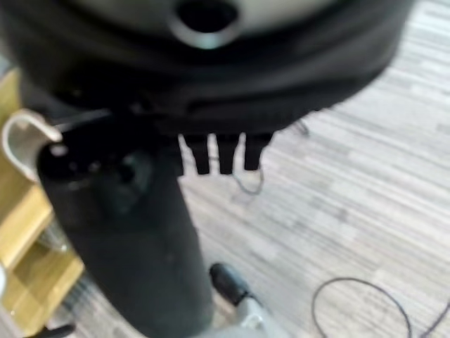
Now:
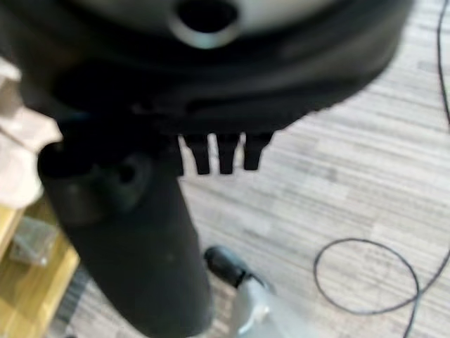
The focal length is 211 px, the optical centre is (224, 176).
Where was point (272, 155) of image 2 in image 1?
[288, 188]
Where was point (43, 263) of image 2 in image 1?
[63, 249]
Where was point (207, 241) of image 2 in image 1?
[214, 256]
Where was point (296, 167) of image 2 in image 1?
[309, 202]
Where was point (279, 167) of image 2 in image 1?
[293, 199]
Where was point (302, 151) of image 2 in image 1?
[317, 188]
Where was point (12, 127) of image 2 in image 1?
hidden
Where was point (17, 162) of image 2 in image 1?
hidden
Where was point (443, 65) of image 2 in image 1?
out of view
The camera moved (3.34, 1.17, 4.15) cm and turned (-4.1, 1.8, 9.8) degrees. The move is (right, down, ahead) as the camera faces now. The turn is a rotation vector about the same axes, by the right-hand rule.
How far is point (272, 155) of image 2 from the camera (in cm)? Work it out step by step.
In image 1: (288, 188)
Lens distortion: small
Corrected for the turn = (288, 188) rotated by (4.1, -1.8, -9.8) degrees = (281, 163)
Shift in x = 281 − 272 = 9 px, too small to triangulate
Depth ≈ 55.9 cm
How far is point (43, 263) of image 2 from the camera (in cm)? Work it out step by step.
In image 1: (63, 249)
Lens distortion: small
Corrected for the turn = (63, 249) rotated by (4.1, -1.8, -9.8) degrees = (70, 261)
Shift in x = 70 − 43 = 27 px
Pixels from centre = 70 − 224 = -154 px
Depth = (focal length × move right − pixels from centre × move ahead) ÷ shift = (211 × 3.34 − (-154) × 4.15) ÷ 27 = (704.74 − (-639.1)) ÷ 27 = 1343.84 ÷ 27 = 49.8 cm
